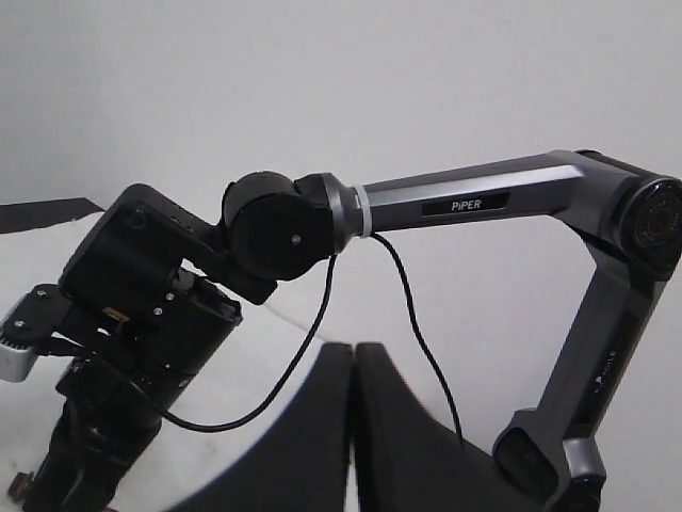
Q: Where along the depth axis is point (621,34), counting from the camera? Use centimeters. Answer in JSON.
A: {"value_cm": 60.5}
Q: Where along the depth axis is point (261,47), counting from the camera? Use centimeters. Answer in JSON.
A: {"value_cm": 72.3}
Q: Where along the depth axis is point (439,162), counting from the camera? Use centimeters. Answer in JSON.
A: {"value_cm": 69.9}
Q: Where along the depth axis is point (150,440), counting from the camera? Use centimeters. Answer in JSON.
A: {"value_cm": 33.8}
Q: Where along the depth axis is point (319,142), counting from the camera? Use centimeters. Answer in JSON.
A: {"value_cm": 73.6}
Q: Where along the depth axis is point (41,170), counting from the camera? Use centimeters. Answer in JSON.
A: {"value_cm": 87.7}
